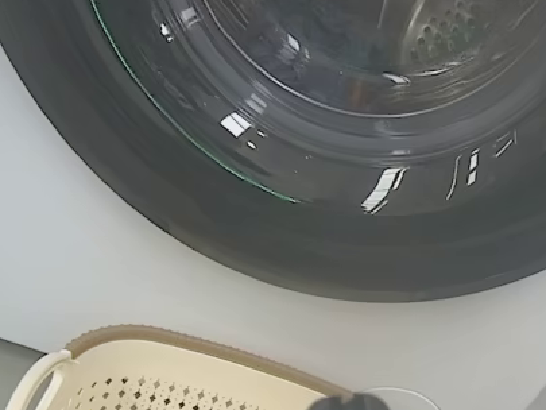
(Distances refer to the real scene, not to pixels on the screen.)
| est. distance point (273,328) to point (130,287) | 5 inches |
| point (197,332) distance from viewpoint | 22 inches |
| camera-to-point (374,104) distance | 18 inches |
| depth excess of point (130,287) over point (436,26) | 4 inches |
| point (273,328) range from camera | 22 inches |
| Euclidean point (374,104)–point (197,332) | 10 inches |
